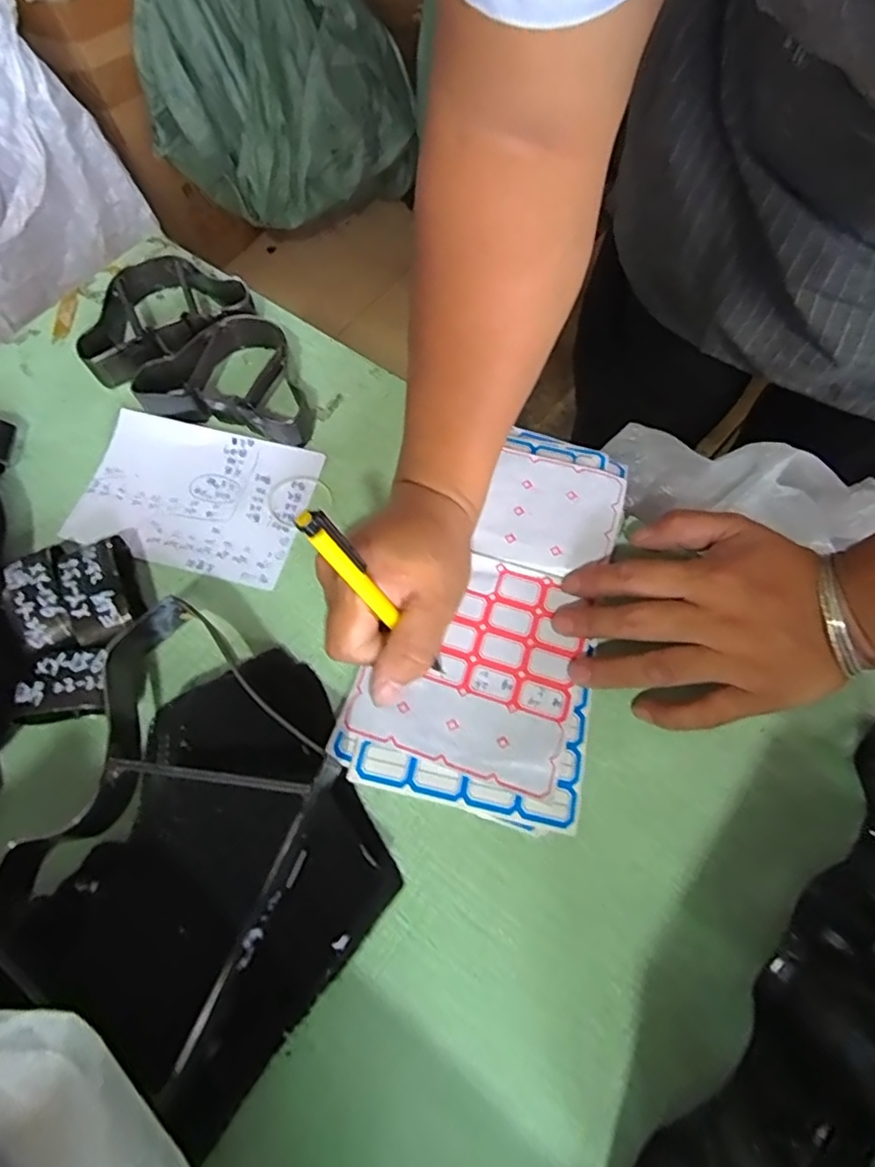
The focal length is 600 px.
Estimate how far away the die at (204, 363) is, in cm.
43.4
